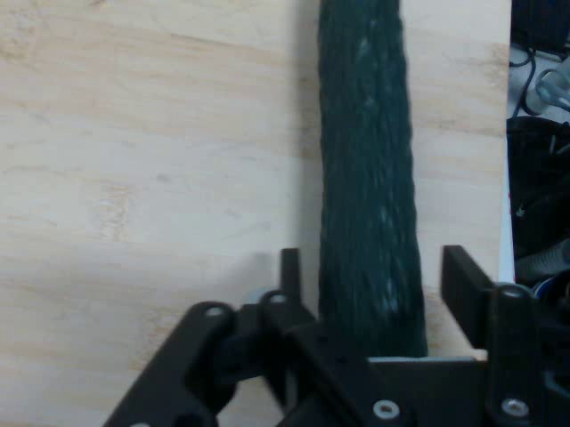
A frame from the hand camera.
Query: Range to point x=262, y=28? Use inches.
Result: Roughly 9.5 in.
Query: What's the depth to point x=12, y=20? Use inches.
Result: Roughly 9.2 in.
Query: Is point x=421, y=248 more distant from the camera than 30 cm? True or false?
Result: False.
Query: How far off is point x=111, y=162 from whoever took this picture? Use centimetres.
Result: Roughly 22.1 cm.
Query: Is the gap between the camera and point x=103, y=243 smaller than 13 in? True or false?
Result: True.
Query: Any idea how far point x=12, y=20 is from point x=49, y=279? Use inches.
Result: Roughly 4.5 in.
